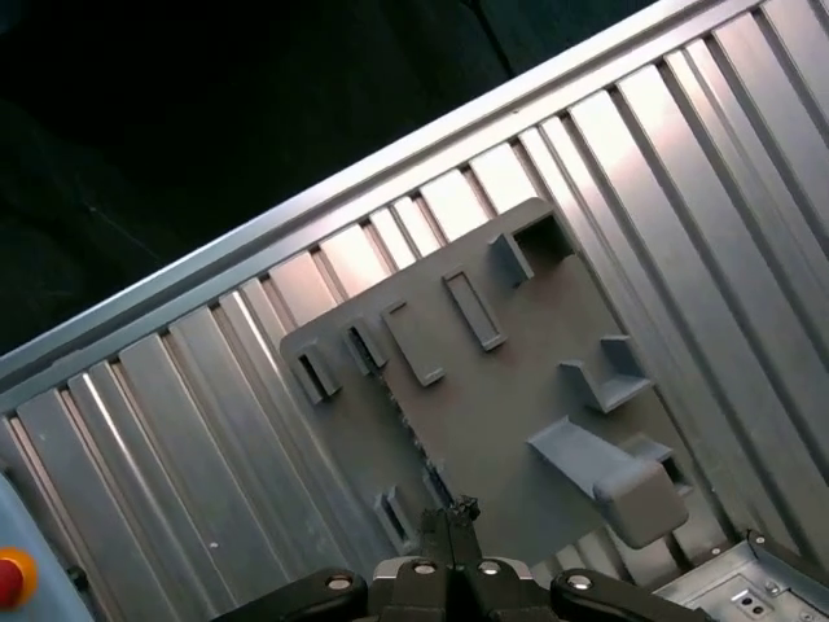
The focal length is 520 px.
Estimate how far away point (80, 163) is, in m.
1.185
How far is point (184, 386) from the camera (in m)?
0.352
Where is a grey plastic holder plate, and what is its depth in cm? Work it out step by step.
Pixel: (476, 327)
Edges: (407, 269), (563, 545)
Span in the image = sqrt((563 - 407)**2 + (545 - 269)**2) = 317 px
Real span ~ 21.6 cm
Distance from the camera = focal length * real span / span in the image = 520 * 21.6 / 317 = 35.4 cm
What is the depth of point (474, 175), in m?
0.360
